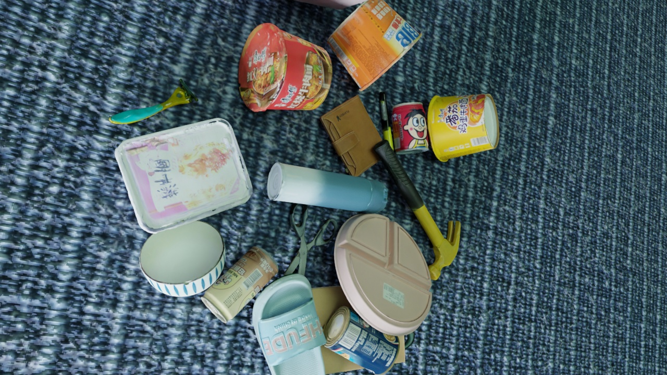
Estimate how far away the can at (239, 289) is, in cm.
74.3
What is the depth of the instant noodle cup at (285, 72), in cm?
78.2
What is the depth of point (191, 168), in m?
0.683
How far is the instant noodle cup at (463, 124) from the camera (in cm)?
96.0
